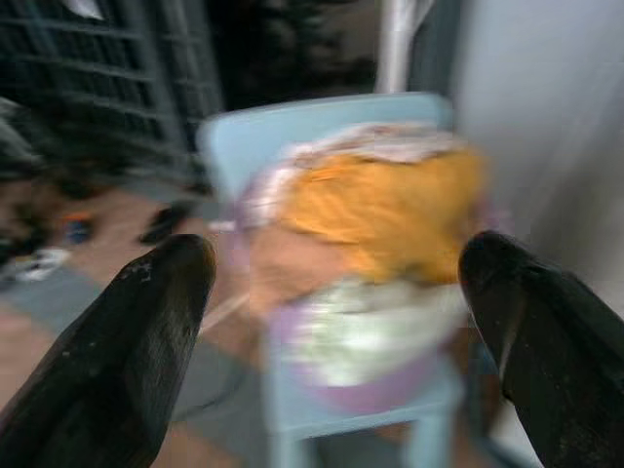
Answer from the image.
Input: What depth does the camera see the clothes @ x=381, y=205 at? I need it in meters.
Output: Approx. 0.376 m
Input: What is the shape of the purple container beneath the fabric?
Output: The purple container appears to be round, like a basin or tub.
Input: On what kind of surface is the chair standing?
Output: The chair is standing on a floor with a pattern of reddish-brown and grey areas.
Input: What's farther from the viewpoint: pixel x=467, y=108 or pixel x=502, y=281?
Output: Pixel x=467, y=108
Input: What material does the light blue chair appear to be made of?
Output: It appears to be plastic.
